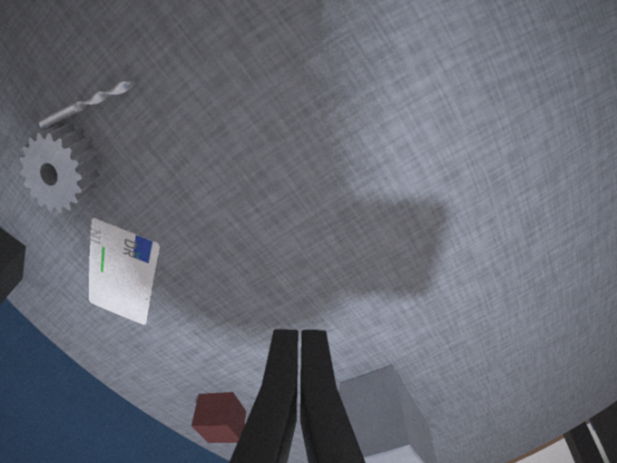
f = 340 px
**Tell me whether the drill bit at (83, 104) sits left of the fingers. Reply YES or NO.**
YES

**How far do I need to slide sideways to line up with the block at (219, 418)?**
Left 0.076 m

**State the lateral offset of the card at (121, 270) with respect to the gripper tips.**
Left 0.133 m

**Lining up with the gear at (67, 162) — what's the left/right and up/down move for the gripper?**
Left 0.133 m / up 0.051 m

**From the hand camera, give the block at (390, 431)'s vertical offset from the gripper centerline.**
Down 0.147 m

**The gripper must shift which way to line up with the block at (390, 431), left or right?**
Right

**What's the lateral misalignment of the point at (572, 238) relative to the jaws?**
Right 0.214 m

